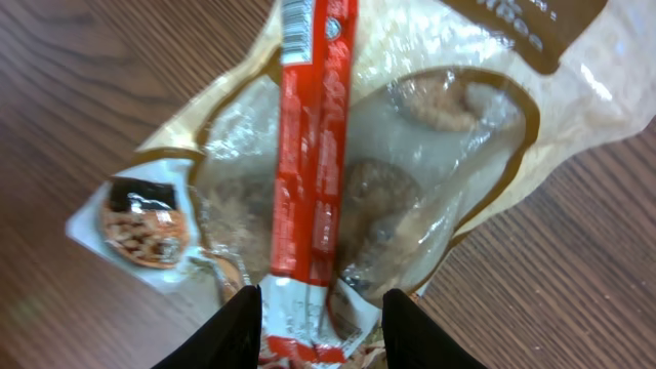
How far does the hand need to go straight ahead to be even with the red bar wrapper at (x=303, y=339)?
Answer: 0.7 cm
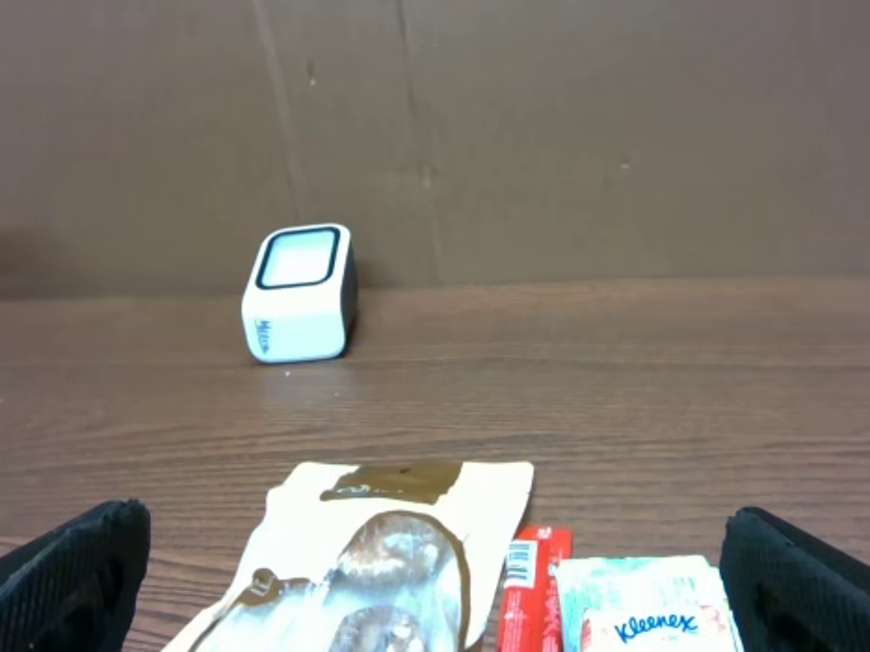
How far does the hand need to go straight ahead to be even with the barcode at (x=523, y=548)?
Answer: 15.9 cm
